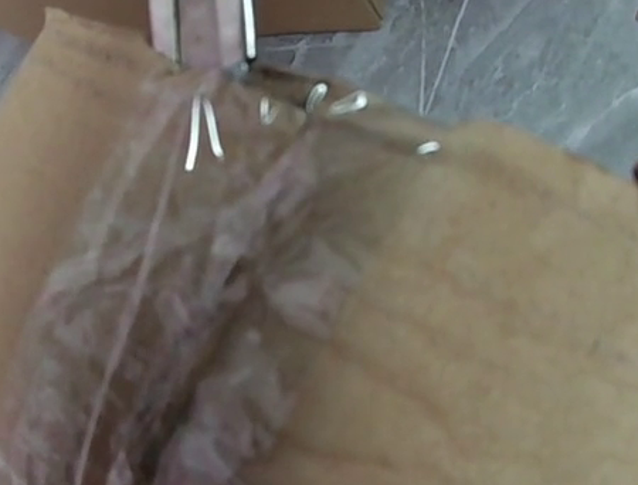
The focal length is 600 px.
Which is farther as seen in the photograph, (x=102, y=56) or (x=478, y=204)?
(x=102, y=56)

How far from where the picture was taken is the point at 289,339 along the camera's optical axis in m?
0.078

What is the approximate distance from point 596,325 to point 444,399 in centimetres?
2.0

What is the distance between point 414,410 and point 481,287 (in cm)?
1.7

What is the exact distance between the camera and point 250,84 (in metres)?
0.084

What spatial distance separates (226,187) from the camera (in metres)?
0.084

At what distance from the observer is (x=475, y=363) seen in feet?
0.225

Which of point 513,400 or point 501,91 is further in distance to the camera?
point 501,91

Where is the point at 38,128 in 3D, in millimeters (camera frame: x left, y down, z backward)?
(51, -21, -100)

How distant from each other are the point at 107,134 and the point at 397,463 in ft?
0.225

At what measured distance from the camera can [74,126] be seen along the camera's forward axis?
3.83 inches

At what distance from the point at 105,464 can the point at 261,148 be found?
5.3 centimetres

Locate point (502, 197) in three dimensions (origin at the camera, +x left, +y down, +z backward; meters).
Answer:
(-0.023, -0.006, -0.072)

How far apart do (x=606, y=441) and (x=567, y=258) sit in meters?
0.023

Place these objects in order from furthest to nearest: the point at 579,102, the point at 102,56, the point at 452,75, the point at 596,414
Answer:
1. the point at 452,75
2. the point at 579,102
3. the point at 102,56
4. the point at 596,414

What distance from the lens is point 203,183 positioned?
0.085 meters

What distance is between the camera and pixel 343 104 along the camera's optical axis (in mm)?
82

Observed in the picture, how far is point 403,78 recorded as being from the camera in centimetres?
26.3

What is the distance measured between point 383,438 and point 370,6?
233mm

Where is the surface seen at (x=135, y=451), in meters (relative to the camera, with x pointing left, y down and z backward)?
(0.027, 0.031, -0.083)

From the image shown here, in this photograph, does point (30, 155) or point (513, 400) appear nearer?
point (513, 400)

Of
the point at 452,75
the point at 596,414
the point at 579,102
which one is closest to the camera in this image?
the point at 596,414

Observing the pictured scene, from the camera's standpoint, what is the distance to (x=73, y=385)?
8.7 centimetres
